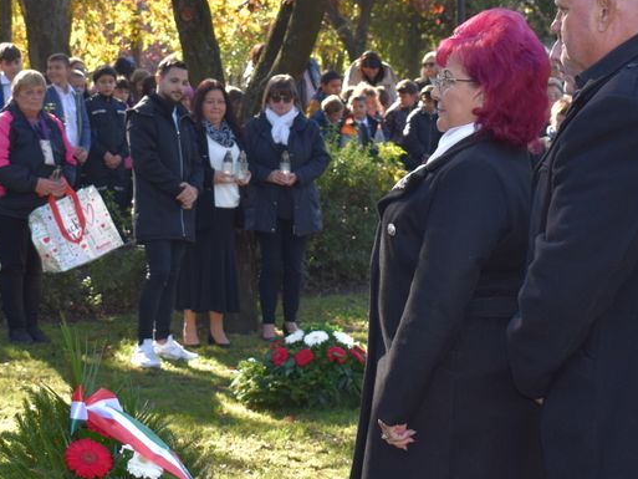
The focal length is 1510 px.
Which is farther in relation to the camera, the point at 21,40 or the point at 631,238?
the point at 21,40

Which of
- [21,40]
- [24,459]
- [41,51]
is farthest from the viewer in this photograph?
[21,40]

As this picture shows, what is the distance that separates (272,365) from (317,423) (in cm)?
58

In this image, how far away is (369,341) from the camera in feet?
14.4

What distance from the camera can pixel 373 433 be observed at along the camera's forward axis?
14.0 feet

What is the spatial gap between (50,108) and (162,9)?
26.7 m

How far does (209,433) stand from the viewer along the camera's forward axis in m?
8.68

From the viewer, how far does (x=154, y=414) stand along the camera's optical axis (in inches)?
190

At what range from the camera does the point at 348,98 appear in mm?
17104

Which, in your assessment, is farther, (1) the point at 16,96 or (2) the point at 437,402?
(1) the point at 16,96

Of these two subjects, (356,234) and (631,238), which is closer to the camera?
(631,238)

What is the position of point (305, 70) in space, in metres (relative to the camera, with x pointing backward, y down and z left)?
(-14.88, -1.67, 0.13)

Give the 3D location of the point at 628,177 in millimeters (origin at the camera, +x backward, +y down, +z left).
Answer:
(-3722, -153, -750)

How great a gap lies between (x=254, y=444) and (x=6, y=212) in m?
3.44

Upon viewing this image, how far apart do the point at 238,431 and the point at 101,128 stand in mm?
5717

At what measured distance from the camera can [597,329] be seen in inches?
151

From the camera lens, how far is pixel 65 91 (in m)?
13.2

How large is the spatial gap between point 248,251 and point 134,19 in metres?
28.8

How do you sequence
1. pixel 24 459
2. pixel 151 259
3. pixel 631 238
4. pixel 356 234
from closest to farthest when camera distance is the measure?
pixel 631 238 < pixel 24 459 < pixel 151 259 < pixel 356 234

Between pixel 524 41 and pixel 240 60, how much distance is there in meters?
52.4

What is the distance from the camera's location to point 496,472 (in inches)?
163

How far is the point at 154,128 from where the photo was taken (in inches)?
421

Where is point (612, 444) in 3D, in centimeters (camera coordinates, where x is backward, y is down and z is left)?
(-380, 50, -72)
